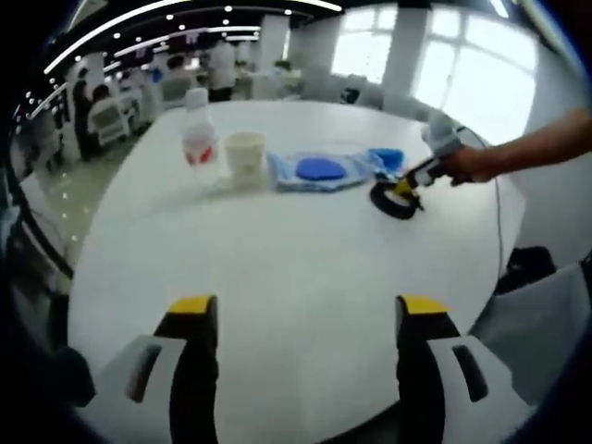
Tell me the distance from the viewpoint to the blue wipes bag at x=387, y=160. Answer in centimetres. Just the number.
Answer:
45.2
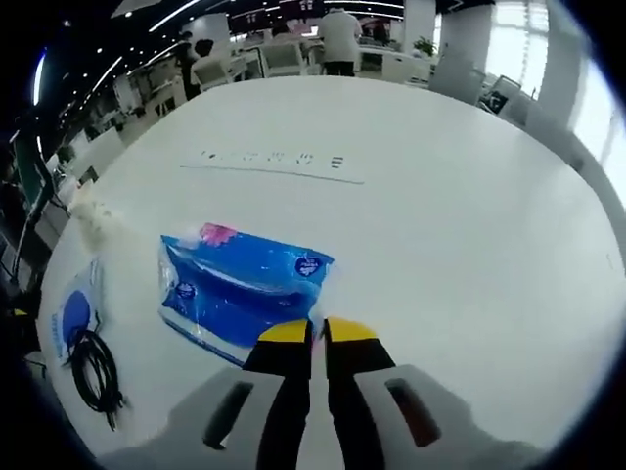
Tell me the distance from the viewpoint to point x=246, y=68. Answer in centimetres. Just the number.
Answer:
244.8
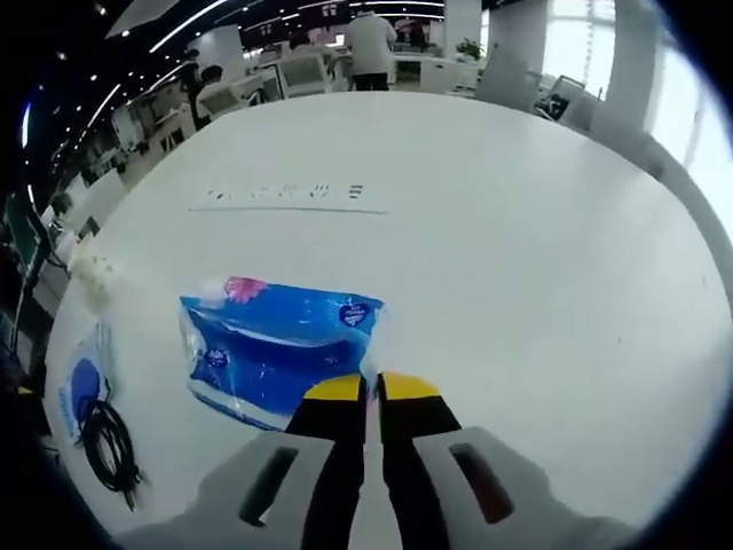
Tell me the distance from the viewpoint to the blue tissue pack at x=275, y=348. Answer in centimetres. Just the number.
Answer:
11.3
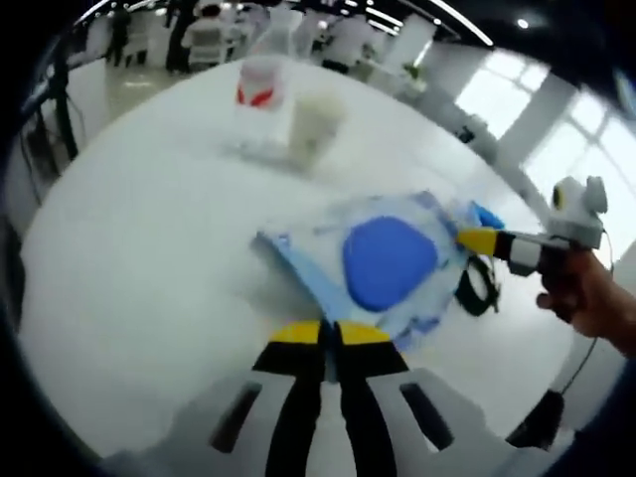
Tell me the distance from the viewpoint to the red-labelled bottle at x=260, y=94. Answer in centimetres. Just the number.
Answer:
17.4
